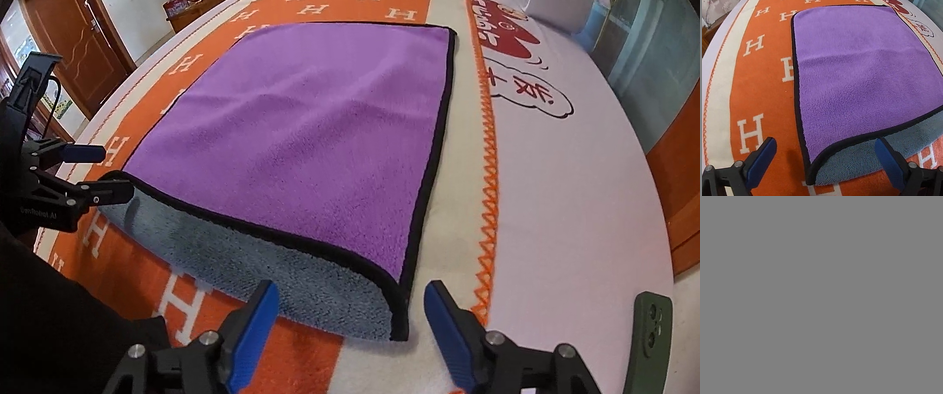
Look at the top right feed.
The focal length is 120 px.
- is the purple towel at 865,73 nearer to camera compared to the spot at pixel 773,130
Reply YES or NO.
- NO
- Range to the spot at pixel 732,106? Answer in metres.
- 0.15 metres
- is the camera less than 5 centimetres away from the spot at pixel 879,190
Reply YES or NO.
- NO
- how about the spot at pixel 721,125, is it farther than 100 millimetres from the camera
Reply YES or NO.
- YES
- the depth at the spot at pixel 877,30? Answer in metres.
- 0.20 metres
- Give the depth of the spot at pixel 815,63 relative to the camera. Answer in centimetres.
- 17 centimetres
